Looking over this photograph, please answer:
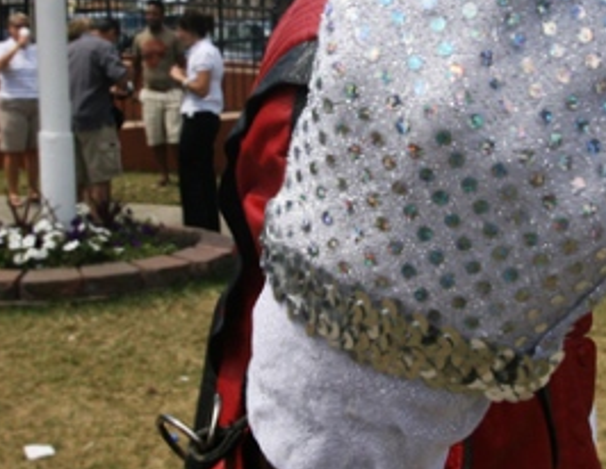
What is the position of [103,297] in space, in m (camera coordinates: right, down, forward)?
(-1.17, 0.36, 6.28)

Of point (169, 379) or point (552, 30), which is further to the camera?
point (169, 379)

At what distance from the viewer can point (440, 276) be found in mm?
643

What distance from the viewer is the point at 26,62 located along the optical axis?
27.5ft

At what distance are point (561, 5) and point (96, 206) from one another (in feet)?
24.8

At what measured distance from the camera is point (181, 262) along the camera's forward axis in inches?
257

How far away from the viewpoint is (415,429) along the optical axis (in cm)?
70

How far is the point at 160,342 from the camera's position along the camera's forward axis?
5.58m

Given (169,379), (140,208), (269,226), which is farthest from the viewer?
(140,208)

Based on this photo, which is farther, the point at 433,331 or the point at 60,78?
the point at 60,78

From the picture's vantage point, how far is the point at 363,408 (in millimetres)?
705

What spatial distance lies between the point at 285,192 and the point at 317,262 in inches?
2.6

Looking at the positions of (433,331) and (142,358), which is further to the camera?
(142,358)

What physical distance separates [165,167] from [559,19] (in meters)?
9.92

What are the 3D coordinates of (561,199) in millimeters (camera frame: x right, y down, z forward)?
(164, -22, 616)

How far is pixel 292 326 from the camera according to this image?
728mm

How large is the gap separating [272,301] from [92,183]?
770cm

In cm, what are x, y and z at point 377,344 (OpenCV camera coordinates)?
(5, 7, 68)

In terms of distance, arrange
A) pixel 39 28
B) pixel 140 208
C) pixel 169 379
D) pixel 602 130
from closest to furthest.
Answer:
pixel 602 130, pixel 169 379, pixel 39 28, pixel 140 208

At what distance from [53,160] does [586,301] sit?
676 cm

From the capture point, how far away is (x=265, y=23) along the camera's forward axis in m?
13.5

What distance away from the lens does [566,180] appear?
613 mm

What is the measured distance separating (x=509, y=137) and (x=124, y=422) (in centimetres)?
421
